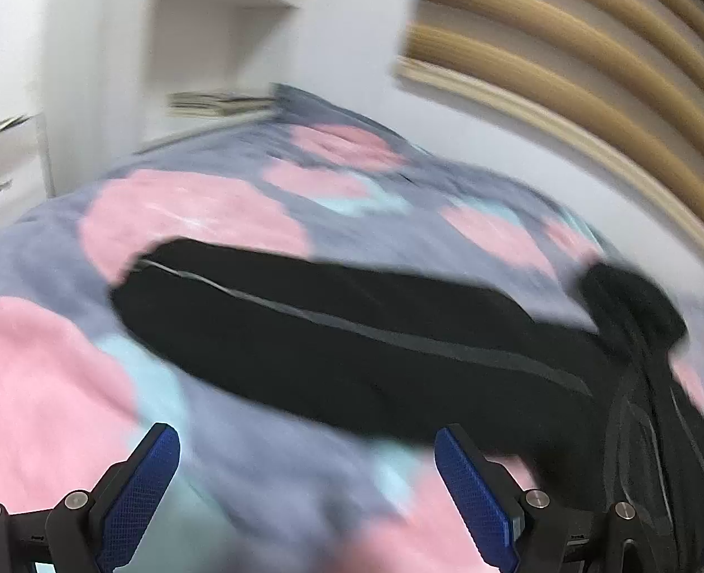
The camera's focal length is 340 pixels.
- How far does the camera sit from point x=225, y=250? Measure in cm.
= 32.2
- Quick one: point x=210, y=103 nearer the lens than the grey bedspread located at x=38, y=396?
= no
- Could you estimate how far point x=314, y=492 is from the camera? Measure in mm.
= 173
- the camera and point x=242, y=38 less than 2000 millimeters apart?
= yes
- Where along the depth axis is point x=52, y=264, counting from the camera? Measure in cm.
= 24.4
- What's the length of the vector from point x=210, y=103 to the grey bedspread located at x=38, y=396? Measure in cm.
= 77.3
